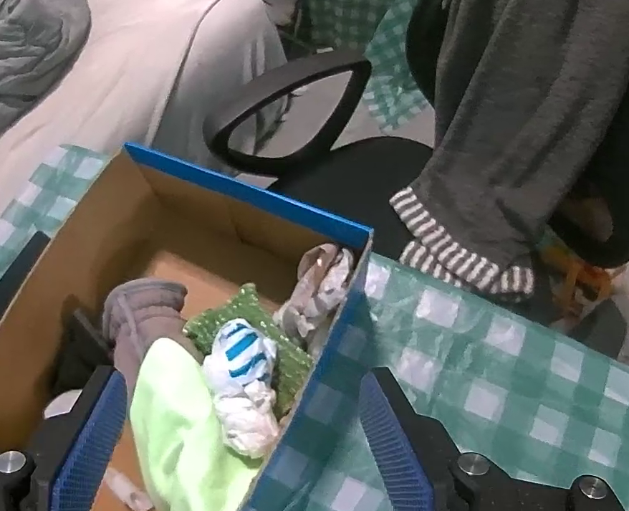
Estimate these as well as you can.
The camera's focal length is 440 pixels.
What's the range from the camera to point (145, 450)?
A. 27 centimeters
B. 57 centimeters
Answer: A
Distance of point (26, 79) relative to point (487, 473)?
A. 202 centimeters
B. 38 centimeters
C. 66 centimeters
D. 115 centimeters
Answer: D
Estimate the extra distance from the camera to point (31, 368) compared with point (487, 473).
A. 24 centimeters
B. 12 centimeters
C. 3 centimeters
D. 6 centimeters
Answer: A
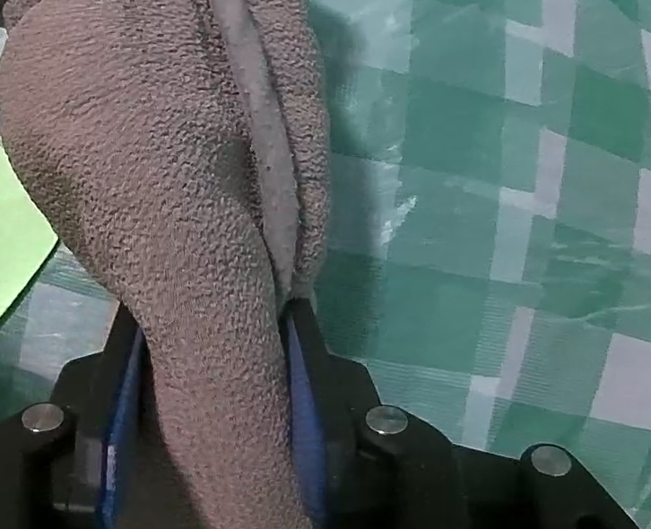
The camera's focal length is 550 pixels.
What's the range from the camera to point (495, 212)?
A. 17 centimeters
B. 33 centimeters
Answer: A
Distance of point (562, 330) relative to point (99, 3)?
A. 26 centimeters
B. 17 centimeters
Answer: B
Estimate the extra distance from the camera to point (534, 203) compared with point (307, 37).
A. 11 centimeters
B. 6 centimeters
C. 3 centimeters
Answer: B
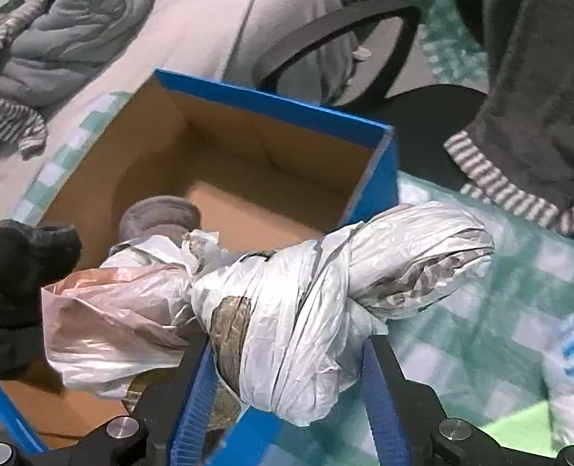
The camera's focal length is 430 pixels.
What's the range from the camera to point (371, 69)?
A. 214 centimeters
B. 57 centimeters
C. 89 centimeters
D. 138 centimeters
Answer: D
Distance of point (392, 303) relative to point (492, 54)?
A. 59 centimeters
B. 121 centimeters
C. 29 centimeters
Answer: A
